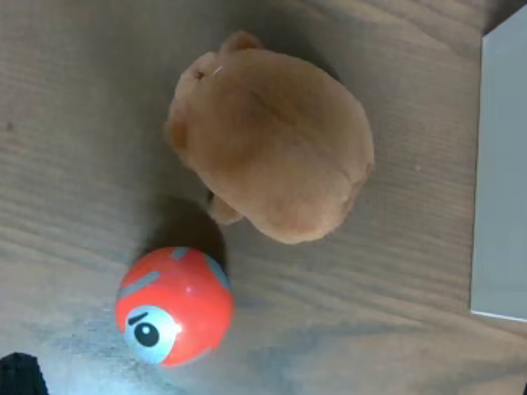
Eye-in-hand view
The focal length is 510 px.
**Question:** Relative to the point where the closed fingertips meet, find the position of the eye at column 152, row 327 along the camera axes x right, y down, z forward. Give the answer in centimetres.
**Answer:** (-5.5, 2.3, 13.6)

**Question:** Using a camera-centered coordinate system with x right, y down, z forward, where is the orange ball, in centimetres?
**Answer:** (-4.6, 4.6, 23.2)

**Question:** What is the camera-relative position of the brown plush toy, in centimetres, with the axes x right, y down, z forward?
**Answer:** (-0.4, -3.5, 23.0)

